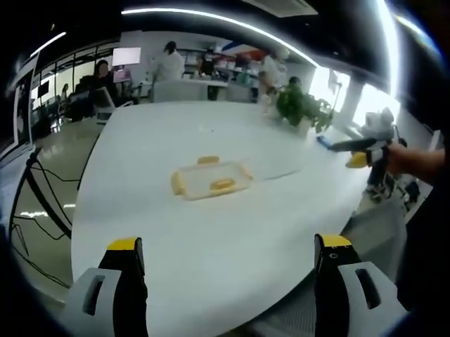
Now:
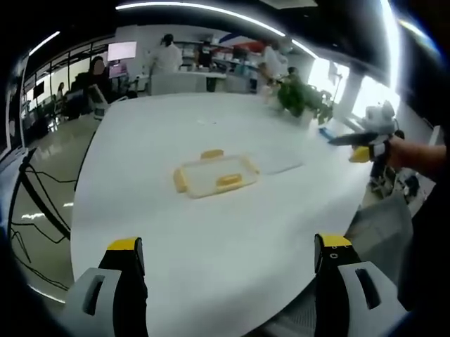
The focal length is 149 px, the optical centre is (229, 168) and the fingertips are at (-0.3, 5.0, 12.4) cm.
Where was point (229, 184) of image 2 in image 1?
[223, 188]
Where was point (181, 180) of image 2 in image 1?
[178, 183]
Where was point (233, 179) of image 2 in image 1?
[227, 183]
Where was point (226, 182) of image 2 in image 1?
[219, 186]
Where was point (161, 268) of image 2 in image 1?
[160, 269]
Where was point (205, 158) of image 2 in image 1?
[202, 163]
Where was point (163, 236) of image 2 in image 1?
[159, 234]
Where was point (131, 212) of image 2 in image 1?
[130, 211]
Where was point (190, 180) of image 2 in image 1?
[187, 183]
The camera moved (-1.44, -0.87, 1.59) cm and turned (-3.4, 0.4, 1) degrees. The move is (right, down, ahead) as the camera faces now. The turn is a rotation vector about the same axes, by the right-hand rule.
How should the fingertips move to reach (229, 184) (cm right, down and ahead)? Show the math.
In image 1: (223, 188)
Lens distortion: small
Without the rotation = (223, 188) rotated by (3.4, -0.4, -1) degrees = (222, 179)
Disparity in x = 222 − 229 = -7 px, too small to triangulate
Estimated depth ≈ 31.6 cm
Right of the camera = (x − centre x) × depth / focal length = (229 − 229) × 31.6 / 149 = 0.0 cm
Down from the camera = (y − centre y) × depth / focal length = (184 − 168) × 31.6 / 149 = 3.4 cm
From the fingertips = (right, down, depth) − fingertips = (0.0, 3.4, 31.6) − (-0.3, 5.0, 12.4) = (0.3, -1.6, 19.2) cm
Between the fingers? no
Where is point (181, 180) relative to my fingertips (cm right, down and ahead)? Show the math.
In image 1: (178, 183)
Lens distortion: small
Without the rotation = (178, 183) rotated by (3.4, -0.4, -1) degrees = (177, 175)
Disparity in y = 175 − 180 = -5 px, too small to triangulate
Estimated depth ≈ 31.3 cm
Right of the camera ≈ -10.3 cm
Down from the camera ≈ 2.7 cm
From the fingertips = (right, down, depth) − fingertips = (-10.3, 2.7, 31.3) − (-0.3, 5.0, 12.4) = (-10.0, -2.3, 18.9) cm
Between the fingers? no
